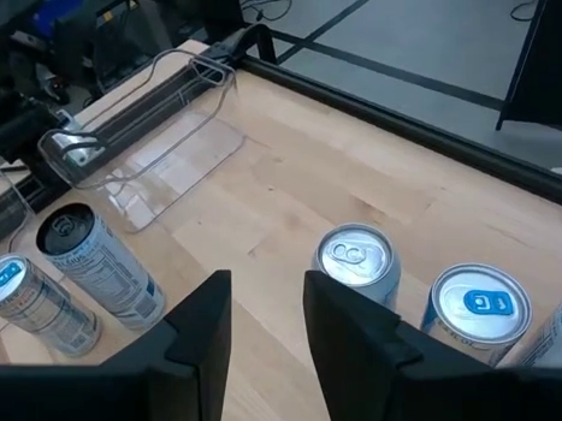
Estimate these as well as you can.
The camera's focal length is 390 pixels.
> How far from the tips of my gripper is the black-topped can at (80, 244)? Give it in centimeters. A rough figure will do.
About 25 cm.
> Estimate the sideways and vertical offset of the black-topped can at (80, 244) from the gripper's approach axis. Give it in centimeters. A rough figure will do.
Left 14 cm, down 8 cm.
